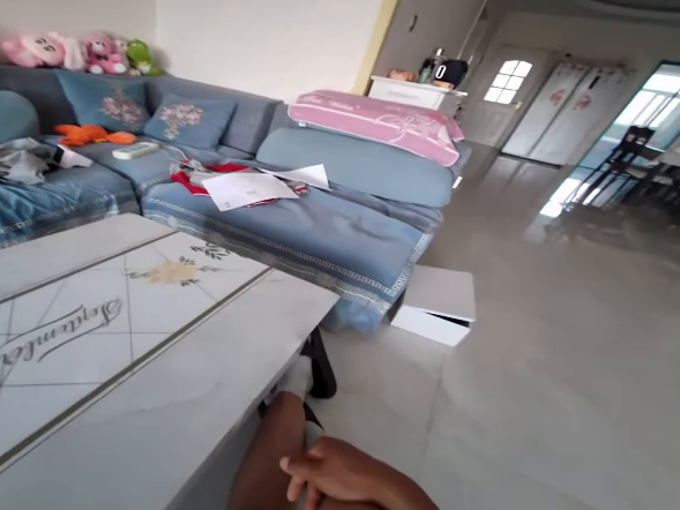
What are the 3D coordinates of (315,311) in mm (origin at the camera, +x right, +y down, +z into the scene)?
(-46, 134, 681)

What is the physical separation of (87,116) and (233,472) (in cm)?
168.1

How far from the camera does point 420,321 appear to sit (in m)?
1.271

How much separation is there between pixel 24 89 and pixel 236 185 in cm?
106.5

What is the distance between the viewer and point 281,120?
1.552 m

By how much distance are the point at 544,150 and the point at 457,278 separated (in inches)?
223.27

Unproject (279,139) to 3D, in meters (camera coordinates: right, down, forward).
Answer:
(-0.269, -0.688, 1.523)

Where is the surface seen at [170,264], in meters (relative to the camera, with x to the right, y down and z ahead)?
(-0.350, 0.028, 0.716)

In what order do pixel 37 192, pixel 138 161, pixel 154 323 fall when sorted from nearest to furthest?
1. pixel 154 323
2. pixel 37 192
3. pixel 138 161

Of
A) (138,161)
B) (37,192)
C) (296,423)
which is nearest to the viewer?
(296,423)

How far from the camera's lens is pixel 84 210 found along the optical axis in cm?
103.3

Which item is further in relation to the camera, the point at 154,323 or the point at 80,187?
the point at 80,187

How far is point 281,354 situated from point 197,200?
2.749ft

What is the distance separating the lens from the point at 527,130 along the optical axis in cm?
572.1

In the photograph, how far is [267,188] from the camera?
1.171m

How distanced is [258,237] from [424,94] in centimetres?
118.5

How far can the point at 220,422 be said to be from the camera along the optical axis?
458 mm

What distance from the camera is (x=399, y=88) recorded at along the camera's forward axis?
156.2 centimetres

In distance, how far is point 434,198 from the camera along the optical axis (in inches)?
56.86

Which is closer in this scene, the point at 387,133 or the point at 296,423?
the point at 296,423

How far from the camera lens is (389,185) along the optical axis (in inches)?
57.06

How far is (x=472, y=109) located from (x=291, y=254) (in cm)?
771.2

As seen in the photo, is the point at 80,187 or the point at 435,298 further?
the point at 435,298
